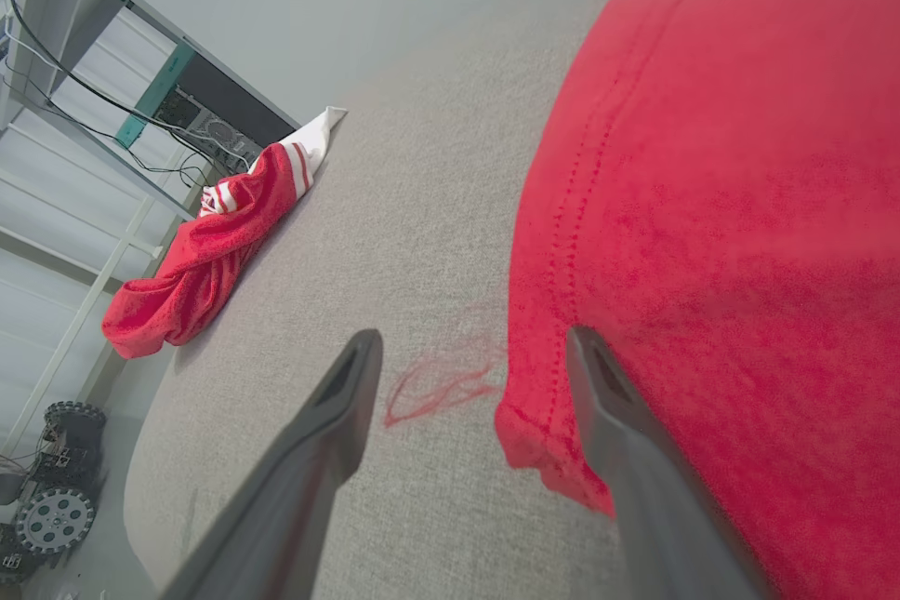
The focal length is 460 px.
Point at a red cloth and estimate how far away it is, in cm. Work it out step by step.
Pixel: (165, 308)
Edge pixels: (122, 356), (299, 148)
Size in the image = √((299 − 122)² + (356 − 148)²) = 273 px
True size ≈ 22.4 cm
Depth = focal length × true size / size in the image = 460 × 22.4 / 273 = 37.7 cm
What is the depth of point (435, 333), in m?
0.184
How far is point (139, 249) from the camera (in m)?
2.017
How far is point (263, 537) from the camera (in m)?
0.061
